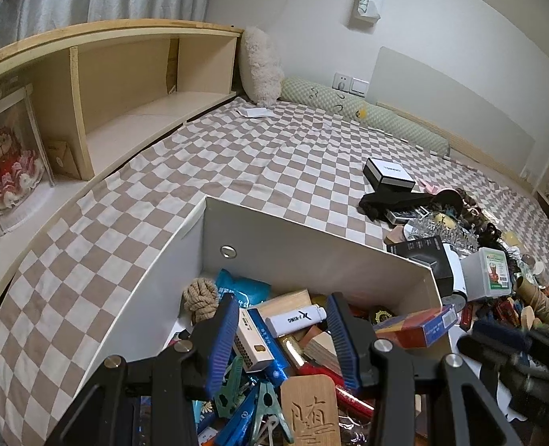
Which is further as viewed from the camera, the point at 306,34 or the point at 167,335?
the point at 306,34

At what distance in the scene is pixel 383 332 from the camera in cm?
17.8

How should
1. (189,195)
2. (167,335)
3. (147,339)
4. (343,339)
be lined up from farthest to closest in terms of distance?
1. (189,195)
2. (167,335)
3. (147,339)
4. (343,339)

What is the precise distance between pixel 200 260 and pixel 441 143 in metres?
1.231

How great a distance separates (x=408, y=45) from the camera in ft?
2.664

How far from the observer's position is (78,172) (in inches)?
13.23

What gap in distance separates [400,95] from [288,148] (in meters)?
0.806

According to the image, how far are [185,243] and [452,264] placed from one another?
15.93 inches

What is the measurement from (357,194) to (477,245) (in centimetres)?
32.2

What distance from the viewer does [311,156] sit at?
2.102ft

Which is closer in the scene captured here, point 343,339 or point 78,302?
point 343,339

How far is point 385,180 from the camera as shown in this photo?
1.826ft

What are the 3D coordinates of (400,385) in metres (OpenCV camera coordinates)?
(0.036, 0.046, 0.052)

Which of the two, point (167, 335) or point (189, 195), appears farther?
point (189, 195)

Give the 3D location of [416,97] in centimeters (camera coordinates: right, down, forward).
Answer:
(70.4, -64.4, 96.4)

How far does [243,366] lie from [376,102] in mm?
1255

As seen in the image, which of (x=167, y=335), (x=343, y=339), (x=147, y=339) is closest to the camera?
(x=343, y=339)

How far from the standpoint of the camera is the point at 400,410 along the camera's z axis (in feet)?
0.141

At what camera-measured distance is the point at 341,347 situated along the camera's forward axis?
0.083 metres

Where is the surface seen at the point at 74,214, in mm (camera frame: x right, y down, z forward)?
(-327, -19, 304)

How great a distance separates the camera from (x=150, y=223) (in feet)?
1.114

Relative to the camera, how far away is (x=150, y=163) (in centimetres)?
45.0

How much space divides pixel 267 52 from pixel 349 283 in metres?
0.901
